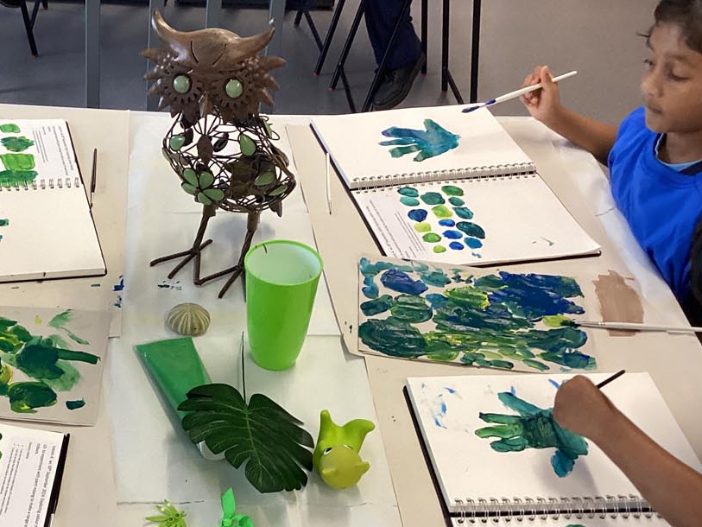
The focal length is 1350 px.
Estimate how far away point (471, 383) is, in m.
1.416
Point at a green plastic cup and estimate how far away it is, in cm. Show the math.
Location: (280, 299)
Opposite edges: (273, 369), (287, 241)
Size in pixels = √((287 - 273)² + (369 - 241)²) = 129 px
Actual size ≈ 13.3 cm
Depth = focal length · actual size / size in pixels = 1350 · 13.3 / 129 = 139.2 cm
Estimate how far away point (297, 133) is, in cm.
184.7
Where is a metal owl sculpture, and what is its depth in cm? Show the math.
Location: (218, 130)
Opposite edges: (208, 30), (230, 287)
Size in pixels = √((230 - 208)² + (287 - 30)²) = 258 px
Actual size ≈ 27.4 cm
Depth = focal length · actual size / size in pixels = 1350 · 27.4 / 258 = 143.4 cm
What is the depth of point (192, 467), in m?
1.325
